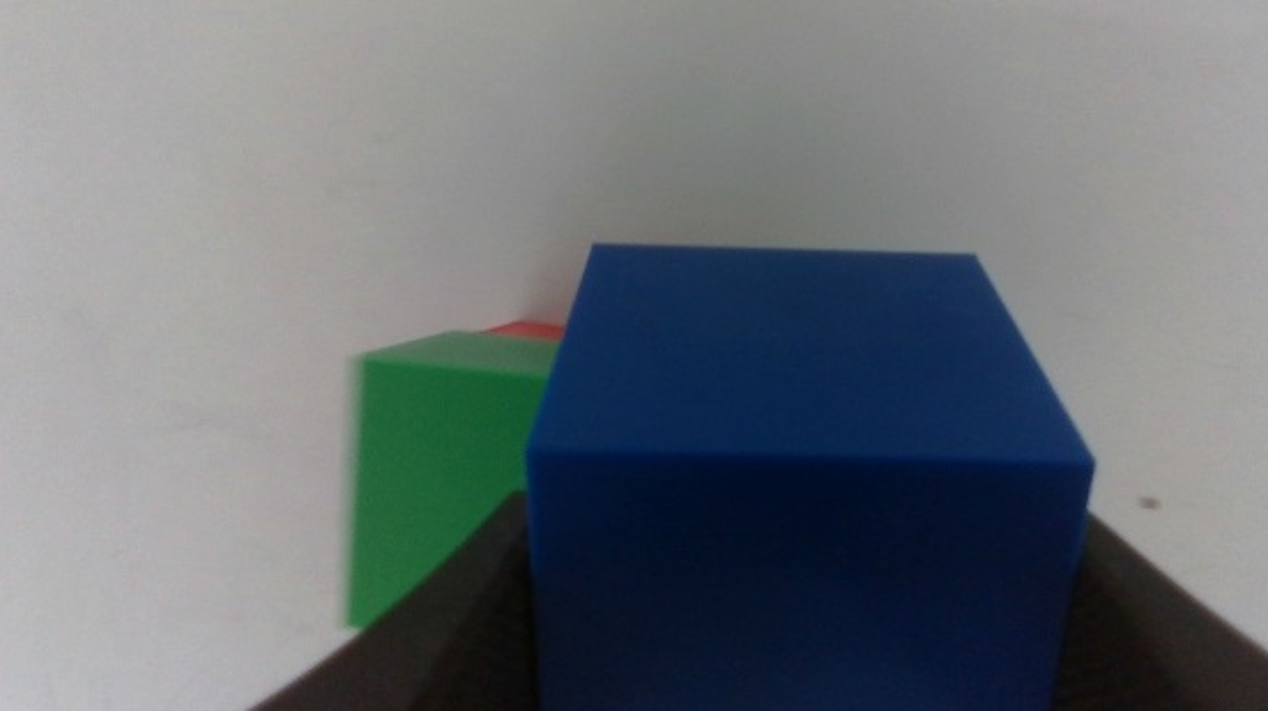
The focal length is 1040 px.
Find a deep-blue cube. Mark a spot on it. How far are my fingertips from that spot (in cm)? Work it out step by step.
Where the fingertips would meet: pixel (787, 572), depth ~ 11.9 cm
Deep-blue cube: pixel (808, 459), depth ~ 9.9 cm
Ahead = object depth - fingertip depth = 9.9 - 11.9 = -2.0 cm
Right of the fingertips ~ 0.1 cm
Down from the fingertips ~ -1.6 cm
Distance = sqrt(ahead**2 + right**2 + down**2) = sqrt((-2.0)**2 + 0.1**2 + (-1.6)**2) = 2.6 cm
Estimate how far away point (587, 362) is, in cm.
11.6
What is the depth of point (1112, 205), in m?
0.270
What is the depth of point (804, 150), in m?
0.275
